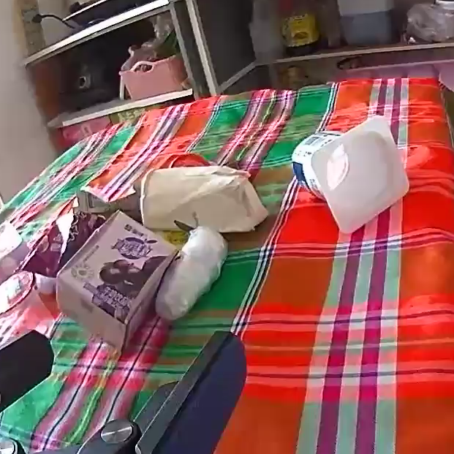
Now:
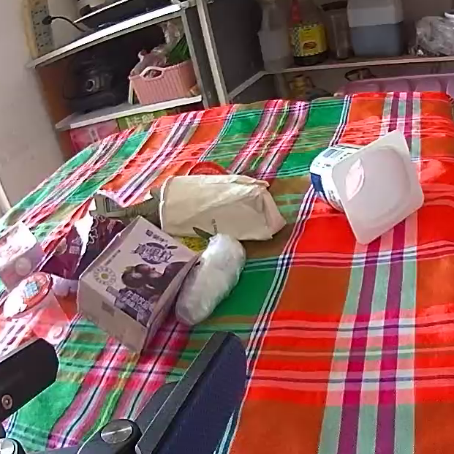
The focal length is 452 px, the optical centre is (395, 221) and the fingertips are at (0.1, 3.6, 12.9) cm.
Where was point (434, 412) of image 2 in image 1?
[417, 408]
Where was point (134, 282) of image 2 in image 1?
[112, 278]
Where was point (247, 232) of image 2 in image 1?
[229, 224]
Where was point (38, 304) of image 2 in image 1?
[21, 303]
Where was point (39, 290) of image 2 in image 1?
[22, 289]
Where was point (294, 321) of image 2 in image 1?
[274, 314]
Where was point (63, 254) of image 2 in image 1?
[44, 252]
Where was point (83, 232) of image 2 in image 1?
[64, 229]
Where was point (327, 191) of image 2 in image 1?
[309, 180]
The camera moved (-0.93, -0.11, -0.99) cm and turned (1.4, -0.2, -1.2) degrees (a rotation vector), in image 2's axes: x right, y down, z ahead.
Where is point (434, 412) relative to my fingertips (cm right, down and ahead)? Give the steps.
Same point in image 1: (417, 408)
Lens distortion: too large to triangulate
Depth by eye ≈ 19.0 cm
Right of the camera ≈ 1.8 cm
Down from the camera ≈ 8.6 cm
From the fingertips = (right, down, depth) - fingertips = (1.8, 8.6, 19.0) - (0.1, 3.6, 12.9) = (1.7, 5.0, 6.1) cm
Between the fingers? no
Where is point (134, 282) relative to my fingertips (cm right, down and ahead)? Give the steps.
Same point in image 1: (112, 278)
Lens distortion: too large to triangulate
Depth by eye ≈ 22.7 cm
Right of the camera ≈ -15.0 cm
Down from the camera ≈ 3.5 cm
From the fingertips = (right, down, depth) - fingertips = (-15.0, 3.5, 22.7) - (0.1, 3.6, 12.9) = (-15.1, -0.1, 9.8) cm
Between the fingers? no
